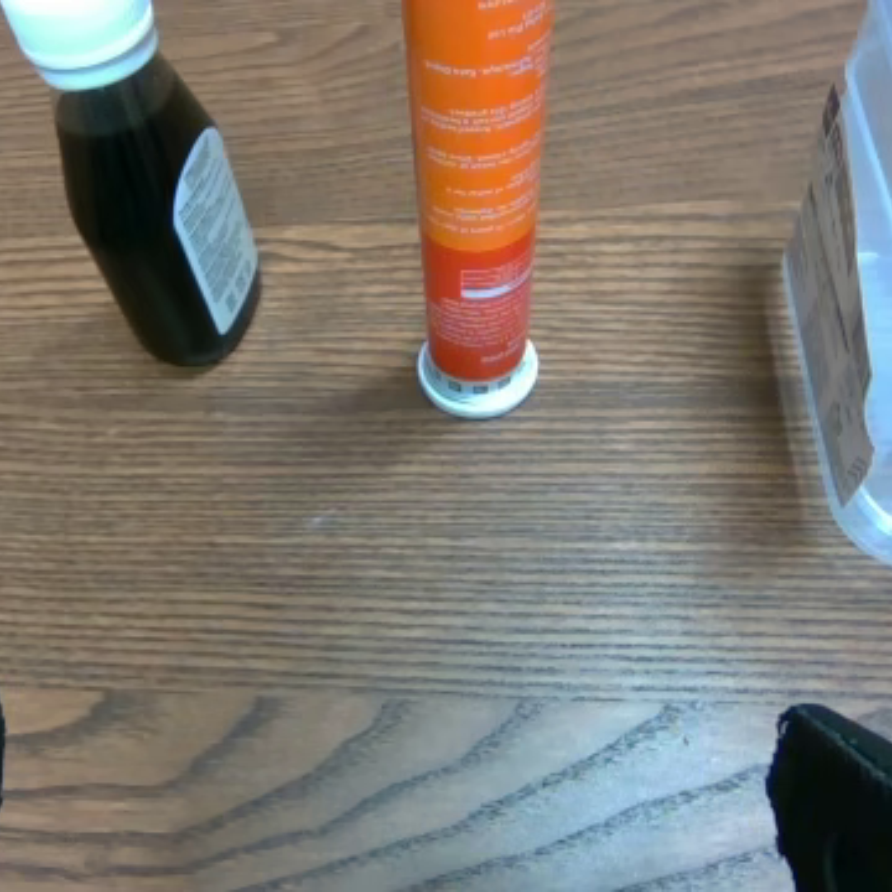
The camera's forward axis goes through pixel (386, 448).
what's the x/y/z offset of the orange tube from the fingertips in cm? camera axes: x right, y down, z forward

[1.7, -10.4, 4.2]

